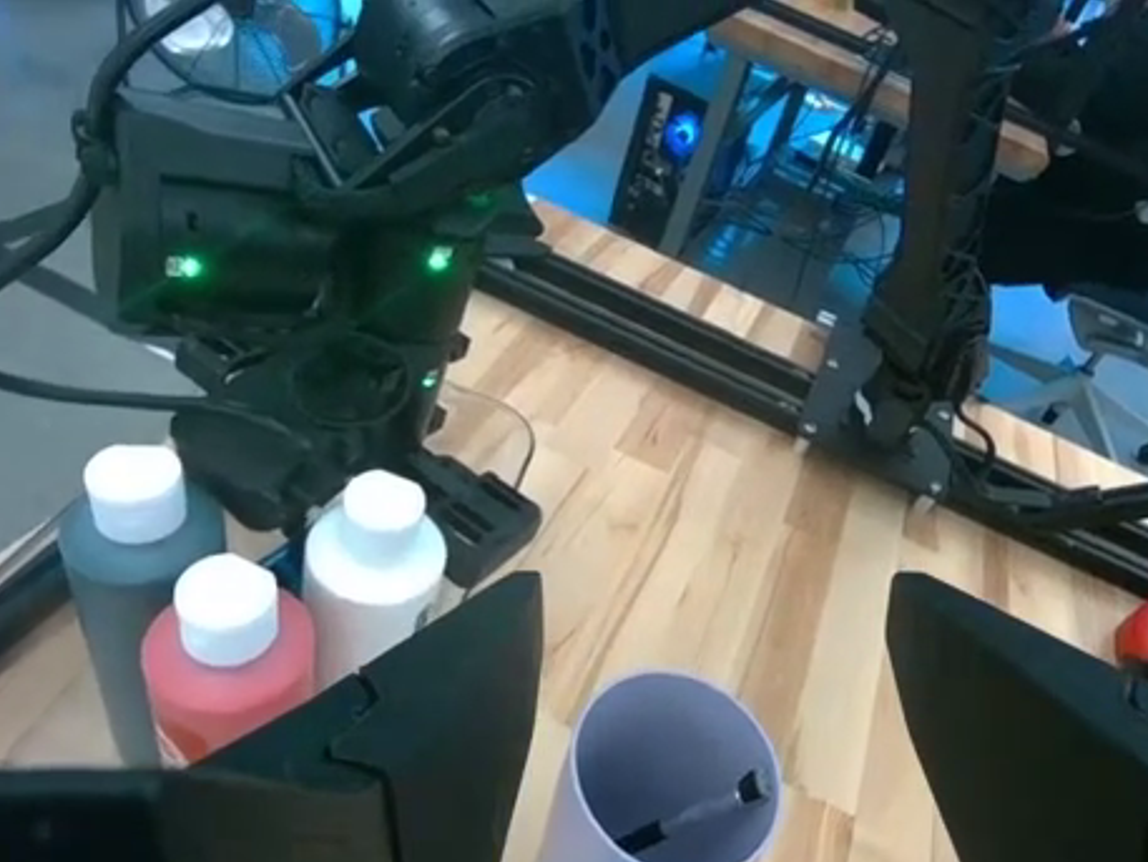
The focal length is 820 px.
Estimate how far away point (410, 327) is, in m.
0.323
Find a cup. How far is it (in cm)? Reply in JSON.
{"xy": [666, 745], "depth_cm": 32.1}
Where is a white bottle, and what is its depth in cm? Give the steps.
Location: (378, 546)
Endpoints: (305, 586), (446, 562)
Apparent size = sqrt((446 - 305)^2 + (586 - 562)^2) = 143 px
Physical size: about 4.9 cm
Distance = focal length * physical size / apparent size = 820 * 4.9 / 143 = 28.1 cm
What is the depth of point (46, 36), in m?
2.443
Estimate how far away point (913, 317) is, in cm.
55.9
